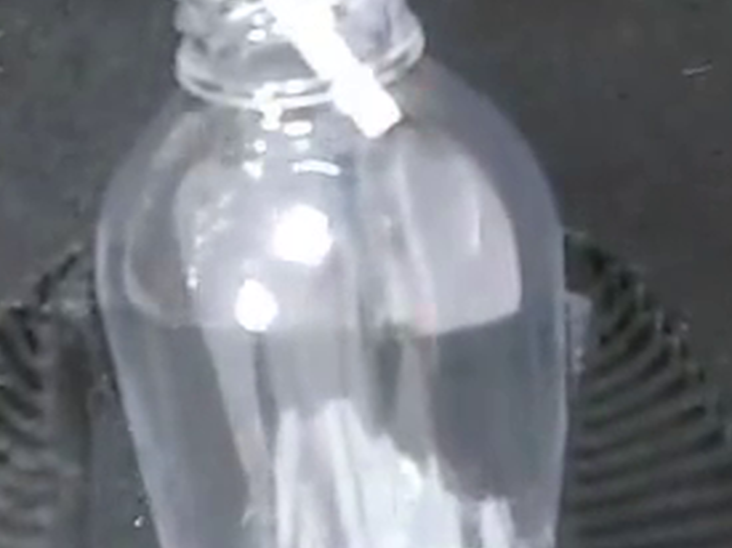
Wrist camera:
Q: Work out how far the spot at (x=254, y=192) is from the camera's viewpoint. Use centimetres.
A: 11.4 centimeters
Q: How much is the distance from the spot at (x=459, y=395) to the spot at (x=283, y=333), in centimetres?
A: 1.7 centimeters
Q: Report the depth value at the spot at (x=283, y=333). Use centimetres.
A: 11.3 centimeters
